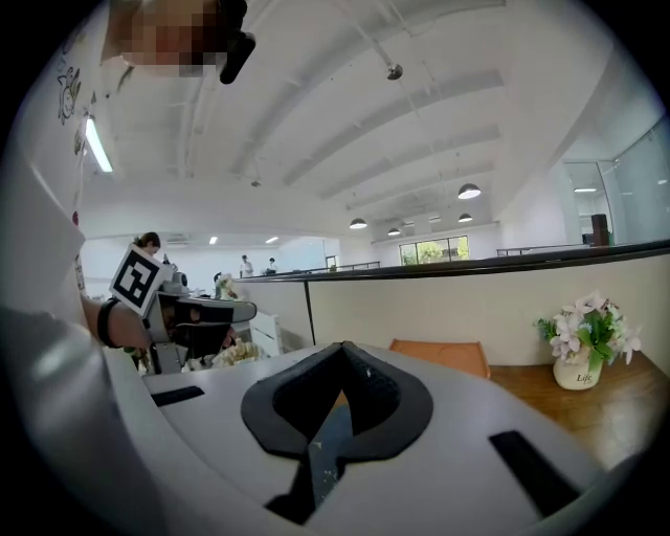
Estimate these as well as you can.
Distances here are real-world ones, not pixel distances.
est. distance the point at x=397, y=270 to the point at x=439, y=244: 214.5 in
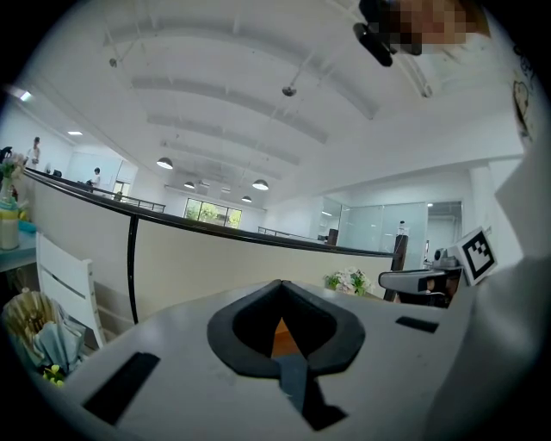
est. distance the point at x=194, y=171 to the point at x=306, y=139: 185.4 in
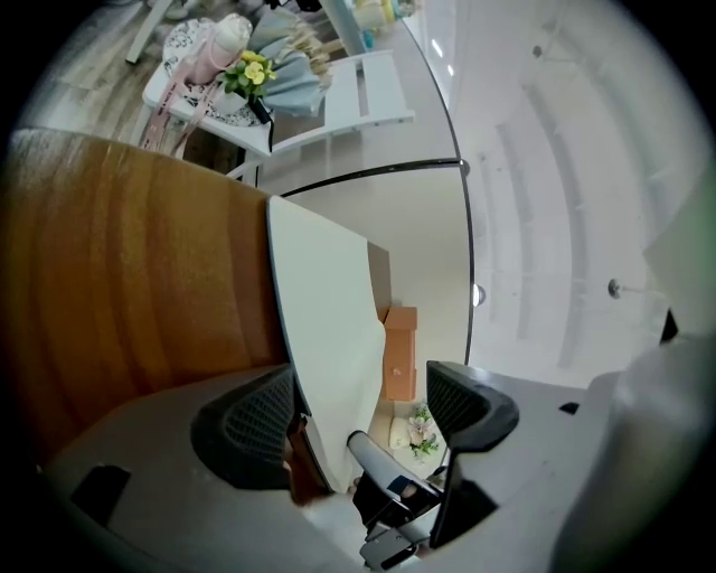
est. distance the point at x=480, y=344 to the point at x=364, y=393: 180.0 in
